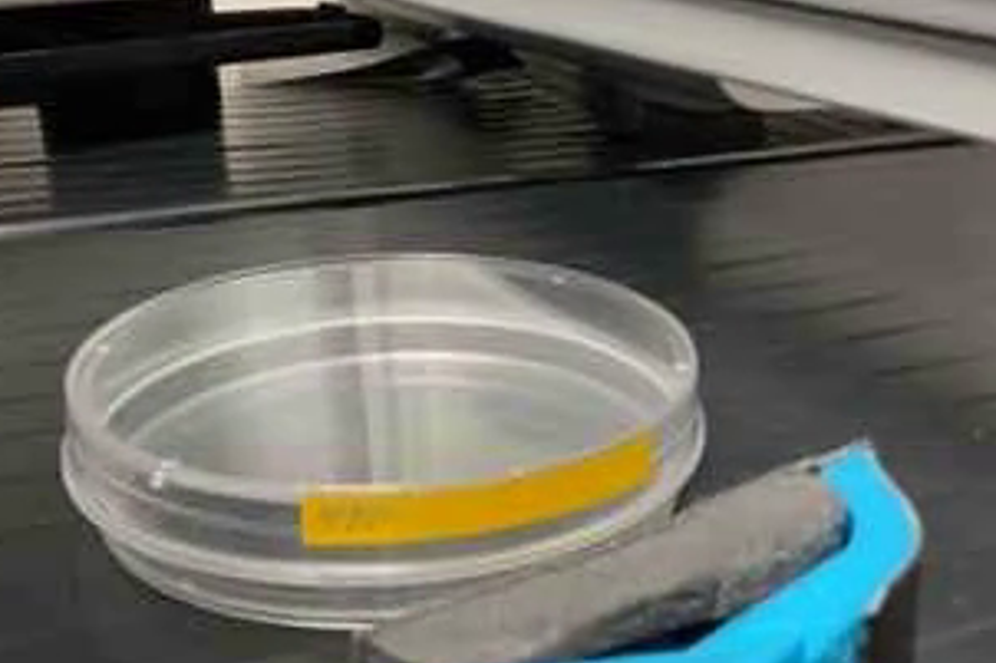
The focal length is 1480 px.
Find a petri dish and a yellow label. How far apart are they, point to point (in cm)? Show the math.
Petri dish: pixel (347, 440), depth ≈ 24.5 cm
Yellow label: pixel (341, 519), depth ≈ 19.5 cm
Gap across the image ≈ 1.2 cm
Depth gap = 24.5 − 19.5 = 5.0 cm
Straight-line distance = √(gap across the image² + depth gap²) = √(1.2² + 5.0²) = 5.1 cm
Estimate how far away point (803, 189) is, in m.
0.437
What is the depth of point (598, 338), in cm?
26.9
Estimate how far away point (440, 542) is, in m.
0.200
